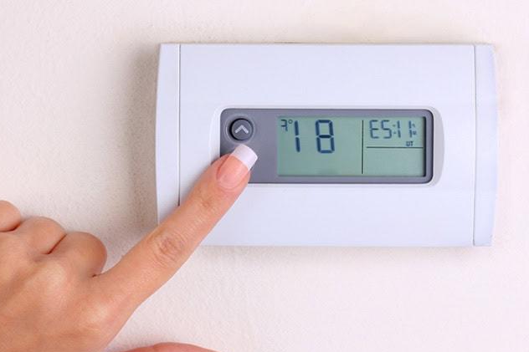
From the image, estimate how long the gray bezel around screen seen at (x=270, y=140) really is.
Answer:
around 85 mm
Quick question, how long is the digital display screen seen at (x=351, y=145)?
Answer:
Looks like 59 mm.
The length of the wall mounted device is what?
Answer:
Maybe 134 mm.
